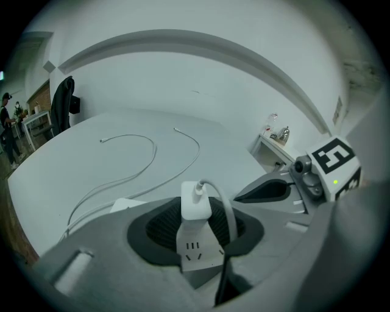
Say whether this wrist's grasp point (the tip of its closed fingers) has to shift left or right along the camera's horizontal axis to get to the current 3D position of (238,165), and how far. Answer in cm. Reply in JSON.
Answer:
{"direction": "right", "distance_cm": 15.3}

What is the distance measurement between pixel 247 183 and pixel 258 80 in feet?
3.619

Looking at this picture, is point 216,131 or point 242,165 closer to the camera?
point 242,165

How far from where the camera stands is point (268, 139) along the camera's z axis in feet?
2.847

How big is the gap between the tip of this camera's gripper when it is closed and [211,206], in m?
0.020

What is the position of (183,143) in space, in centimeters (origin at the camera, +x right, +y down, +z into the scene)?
(-4.6, -4.7, 36.9)

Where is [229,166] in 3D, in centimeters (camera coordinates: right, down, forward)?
(12.1, 4.1, 29.8)

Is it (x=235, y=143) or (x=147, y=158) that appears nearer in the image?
(x=147, y=158)

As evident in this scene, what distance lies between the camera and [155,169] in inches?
8.55

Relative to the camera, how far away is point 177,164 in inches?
10.00

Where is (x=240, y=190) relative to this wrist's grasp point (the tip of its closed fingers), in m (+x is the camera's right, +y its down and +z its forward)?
(0.112, 0.041, 0.107)

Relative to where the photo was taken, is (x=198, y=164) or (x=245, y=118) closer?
(x=198, y=164)

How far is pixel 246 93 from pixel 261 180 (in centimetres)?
103.0

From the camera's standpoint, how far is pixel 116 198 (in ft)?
0.427

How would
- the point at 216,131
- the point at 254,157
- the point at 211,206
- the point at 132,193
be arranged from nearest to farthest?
the point at 211,206 < the point at 132,193 < the point at 216,131 < the point at 254,157

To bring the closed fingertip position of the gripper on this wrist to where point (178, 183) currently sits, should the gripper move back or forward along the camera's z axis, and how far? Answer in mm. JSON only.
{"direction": "forward", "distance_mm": 89}

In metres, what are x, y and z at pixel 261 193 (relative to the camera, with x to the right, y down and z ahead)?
(0.113, 0.066, 0.127)

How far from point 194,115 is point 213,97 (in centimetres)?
27.0

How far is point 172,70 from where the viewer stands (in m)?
0.686

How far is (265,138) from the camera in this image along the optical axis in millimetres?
915

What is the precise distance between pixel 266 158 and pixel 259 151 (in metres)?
0.211

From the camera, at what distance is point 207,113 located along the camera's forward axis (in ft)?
2.994

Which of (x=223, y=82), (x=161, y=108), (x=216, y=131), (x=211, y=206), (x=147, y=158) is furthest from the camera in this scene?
(x=161, y=108)

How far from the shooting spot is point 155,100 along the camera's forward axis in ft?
2.756

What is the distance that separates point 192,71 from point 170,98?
13.43 inches

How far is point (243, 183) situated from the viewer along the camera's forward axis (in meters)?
0.241

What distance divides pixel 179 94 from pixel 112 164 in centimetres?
88.6
